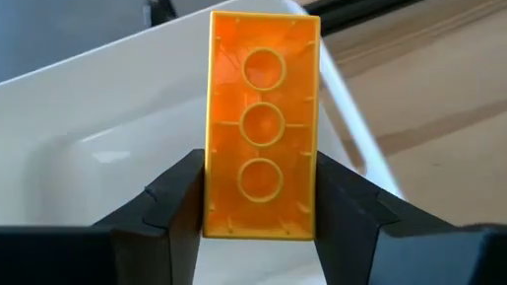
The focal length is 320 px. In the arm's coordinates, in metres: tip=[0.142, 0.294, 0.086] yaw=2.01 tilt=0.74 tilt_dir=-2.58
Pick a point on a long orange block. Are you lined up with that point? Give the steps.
Long orange block: at (261, 149)
Going straight down, the gripper lands at: (256, 166)
Offset right in the picture ≈ 0.002 m
Offset up in the picture ≈ 0.000 m
Picture right, in the arm's axes = (cos(yaw), sin(yaw)) = (cos(2.01), sin(2.01)) = (-0.425, 0.905)
Picture up, in the arm's axes = (-sin(yaw), cos(yaw)) = (-0.905, -0.425)
Move = offset right · picture right + offset up · picture up = 0.002 · (-0.425, 0.905) + 0.000 · (-0.905, -0.425) = (-0.001, 0.002) m
Goal = tip + move = (0.142, 0.294) + (-0.001, 0.002) = (0.141, 0.296) m
Length of the move = √((-0.001)² + 0.002²) = 0.002 m
Lined up (within 0.02 m)? 0.002 < 0.02, so yes
